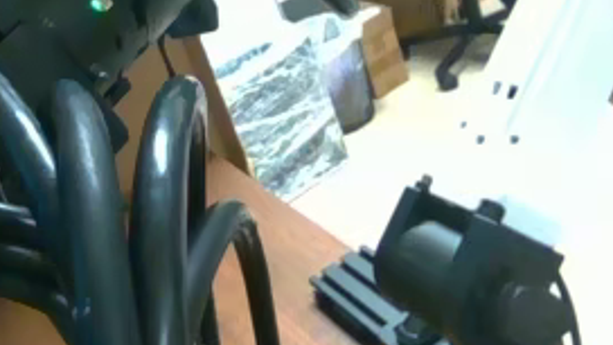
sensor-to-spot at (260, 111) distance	7.3 ft
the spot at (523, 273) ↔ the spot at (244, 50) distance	6.4 ft
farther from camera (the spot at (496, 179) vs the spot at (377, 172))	the spot at (377, 172)
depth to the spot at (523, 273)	1.3 ft
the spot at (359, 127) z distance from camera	8.4 ft
